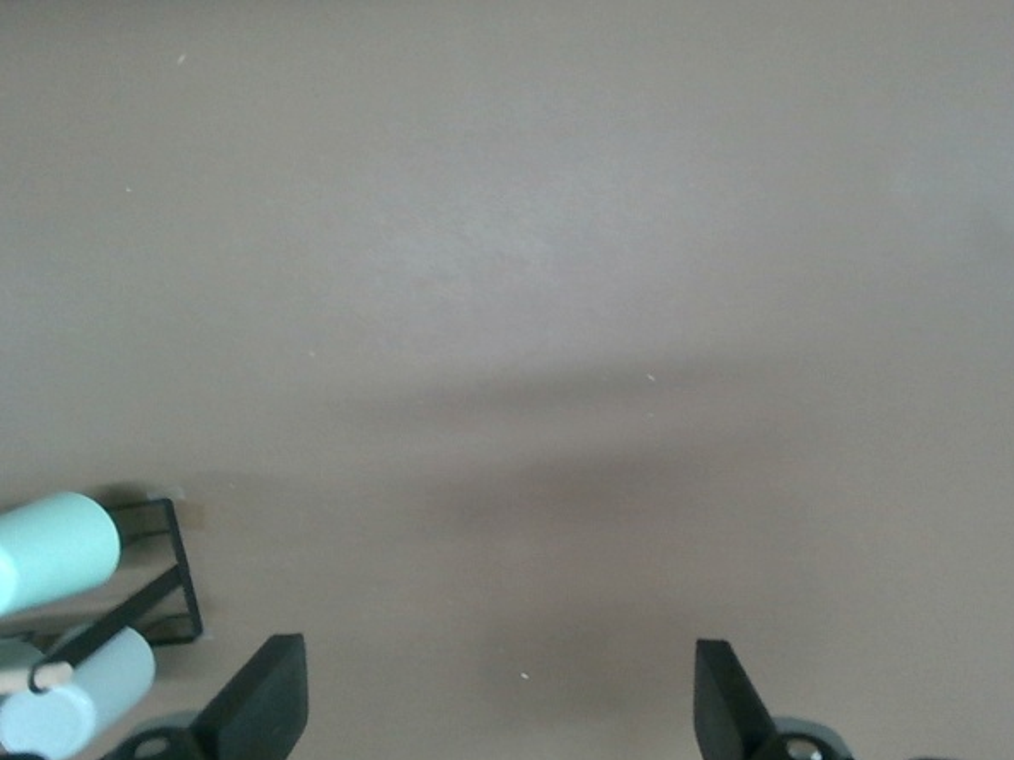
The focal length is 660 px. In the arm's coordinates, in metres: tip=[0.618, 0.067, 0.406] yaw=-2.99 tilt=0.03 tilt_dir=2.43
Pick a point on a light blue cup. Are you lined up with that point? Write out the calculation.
Light blue cup: at (58, 542)
Going straight down, the gripper lands at: (523, 415)
Error right in the picture ≈ -0.320 m
Error up in the picture ≈ -0.065 m
Picture right, in the arm's axes = (cos(yaw), sin(yaw)) = (cos(-2.99), sin(-2.99)) = (-0.989, -0.151)
Picture up, in the arm's axes = (-sin(yaw), cos(yaw)) = (0.151, -0.989)
Move = error right · picture right + error up · picture up = -0.320 · (-0.989, -0.151) + (-0.065) · (0.151, -0.989) = (0.307, 0.113) m
Goal = tip + move = (0.618, 0.067) + (0.307, 0.113) = (0.925, 0.180) m
Distance to move = √(0.307² + 0.113²) = 0.327 m
Lined up (within 0.02 m)? 0.327 ≥ 0.02, so no
